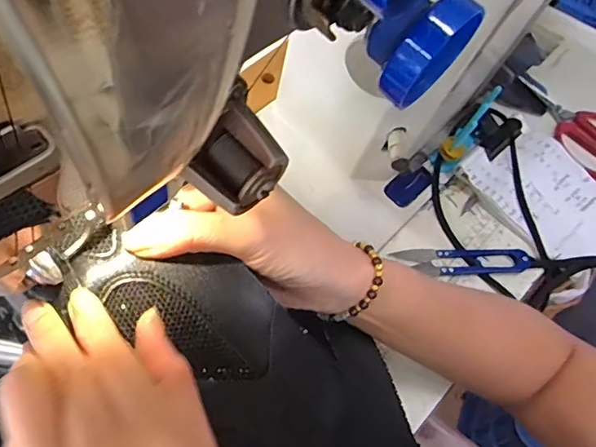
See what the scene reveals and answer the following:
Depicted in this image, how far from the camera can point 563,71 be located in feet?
2.15

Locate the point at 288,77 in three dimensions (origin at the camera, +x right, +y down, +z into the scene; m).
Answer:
(-0.009, -0.133, 0.458)

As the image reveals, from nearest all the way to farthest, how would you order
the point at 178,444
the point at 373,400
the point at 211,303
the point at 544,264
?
the point at 178,444
the point at 211,303
the point at 373,400
the point at 544,264

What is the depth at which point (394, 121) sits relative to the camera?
41.8 cm

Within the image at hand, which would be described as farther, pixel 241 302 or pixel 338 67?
pixel 338 67

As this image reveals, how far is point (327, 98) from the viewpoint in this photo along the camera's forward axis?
432 mm

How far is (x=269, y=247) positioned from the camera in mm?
231

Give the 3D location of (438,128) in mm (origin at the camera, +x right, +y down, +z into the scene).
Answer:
(142, -96, 524)

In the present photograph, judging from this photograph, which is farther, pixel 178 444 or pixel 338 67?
pixel 338 67

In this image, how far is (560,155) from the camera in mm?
524

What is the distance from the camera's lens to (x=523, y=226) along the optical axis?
0.48 meters

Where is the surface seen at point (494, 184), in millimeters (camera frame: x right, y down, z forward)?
(187, -37, 499)

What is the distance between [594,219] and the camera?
500 millimetres

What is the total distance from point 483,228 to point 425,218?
2.12 inches

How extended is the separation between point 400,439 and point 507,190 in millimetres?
274

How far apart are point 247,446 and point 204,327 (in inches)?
2.10

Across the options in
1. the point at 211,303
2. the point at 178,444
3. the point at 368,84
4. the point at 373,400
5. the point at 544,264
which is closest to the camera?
the point at 178,444

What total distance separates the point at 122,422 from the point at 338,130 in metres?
0.34

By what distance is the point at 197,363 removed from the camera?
0.22 m

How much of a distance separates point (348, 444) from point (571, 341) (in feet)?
0.62

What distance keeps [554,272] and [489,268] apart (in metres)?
0.06

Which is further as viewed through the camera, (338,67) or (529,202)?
(529,202)

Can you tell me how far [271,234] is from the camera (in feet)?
0.77
